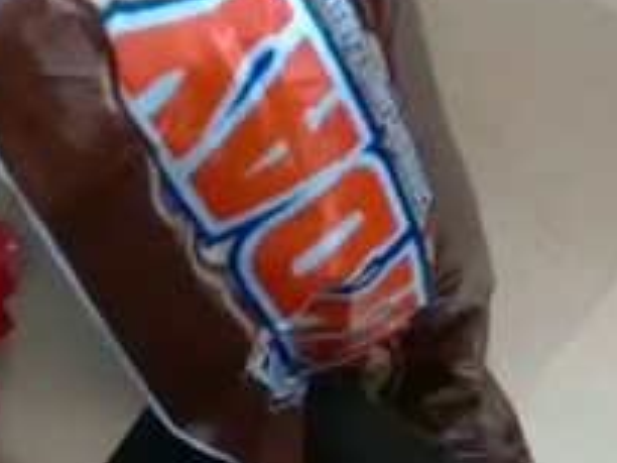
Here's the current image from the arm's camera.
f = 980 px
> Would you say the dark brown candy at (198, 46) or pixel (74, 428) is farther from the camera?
Pixel (74, 428) is farther.
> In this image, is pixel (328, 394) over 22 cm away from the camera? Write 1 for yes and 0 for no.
0
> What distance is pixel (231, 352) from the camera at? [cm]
Close to 8.2 cm.
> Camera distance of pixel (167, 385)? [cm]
8.1 cm or so.
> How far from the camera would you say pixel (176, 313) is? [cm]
7.9 cm from the camera.
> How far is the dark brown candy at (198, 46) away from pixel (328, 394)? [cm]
roughly 3.6 cm
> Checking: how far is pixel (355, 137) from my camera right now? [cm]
It's about 8.0 cm away.
